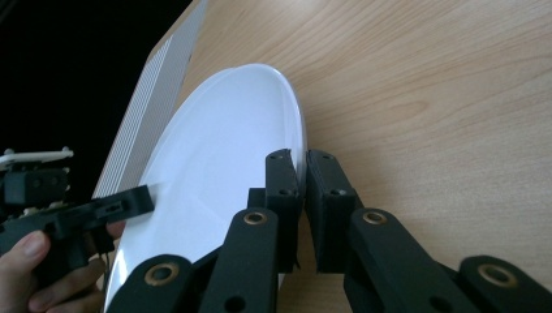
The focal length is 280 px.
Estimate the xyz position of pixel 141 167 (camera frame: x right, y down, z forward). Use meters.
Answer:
(-0.194, 0.016, 0.408)

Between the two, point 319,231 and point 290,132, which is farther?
point 290,132

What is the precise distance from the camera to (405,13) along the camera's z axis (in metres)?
0.158

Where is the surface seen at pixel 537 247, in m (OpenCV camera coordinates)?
(0.079, 0.027, 0.085)

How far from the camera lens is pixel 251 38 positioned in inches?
11.77

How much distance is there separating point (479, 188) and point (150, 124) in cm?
46.4

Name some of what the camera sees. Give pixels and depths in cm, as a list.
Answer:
- plate (221, 162): 21.0 cm

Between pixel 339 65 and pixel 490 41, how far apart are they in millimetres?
81

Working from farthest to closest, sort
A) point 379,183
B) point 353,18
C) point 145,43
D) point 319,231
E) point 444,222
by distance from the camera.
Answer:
point 145,43 → point 353,18 → point 379,183 → point 444,222 → point 319,231

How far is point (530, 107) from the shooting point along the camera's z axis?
9.9 cm

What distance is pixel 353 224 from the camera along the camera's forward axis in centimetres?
6.9

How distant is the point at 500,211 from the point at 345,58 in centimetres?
12.3

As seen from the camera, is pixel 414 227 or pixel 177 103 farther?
pixel 177 103

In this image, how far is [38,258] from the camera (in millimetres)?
204

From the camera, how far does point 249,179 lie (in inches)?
7.18

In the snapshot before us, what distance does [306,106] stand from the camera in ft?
0.626

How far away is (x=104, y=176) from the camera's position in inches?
22.49

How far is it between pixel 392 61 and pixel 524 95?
0.209 feet
